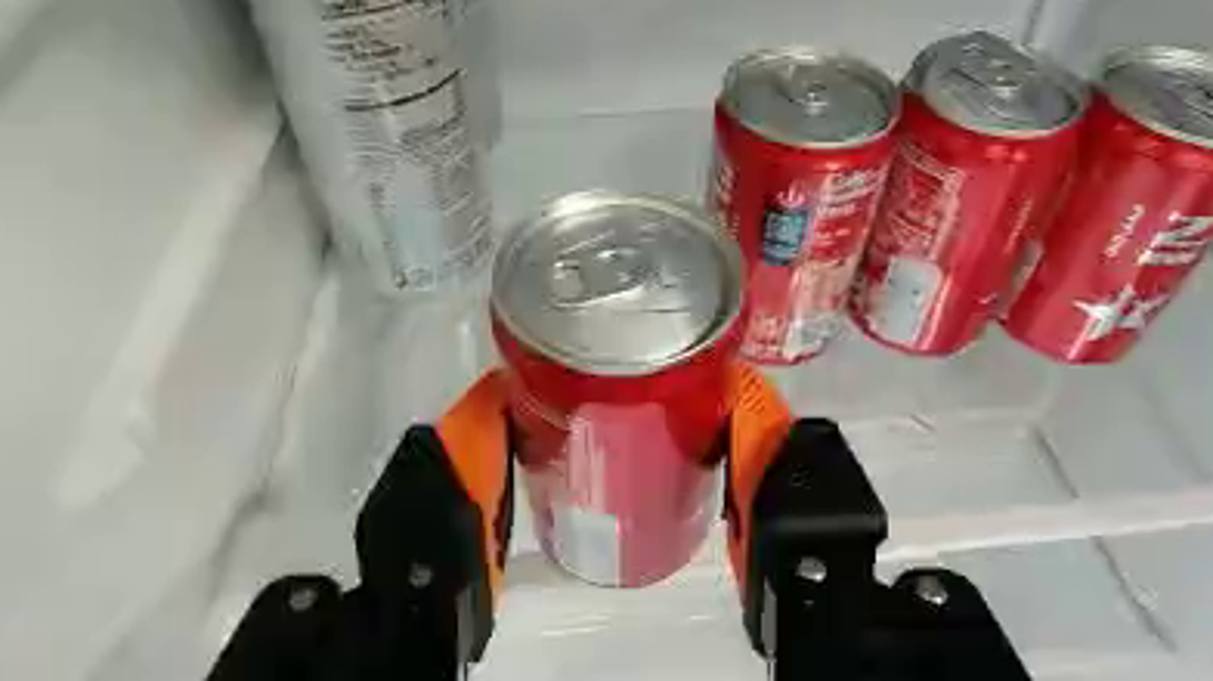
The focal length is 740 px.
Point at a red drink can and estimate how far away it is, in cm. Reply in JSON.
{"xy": [994, 109], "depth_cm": 21.9}
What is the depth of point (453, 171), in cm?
27.1
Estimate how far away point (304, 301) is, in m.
0.29
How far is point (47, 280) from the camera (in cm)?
15.5
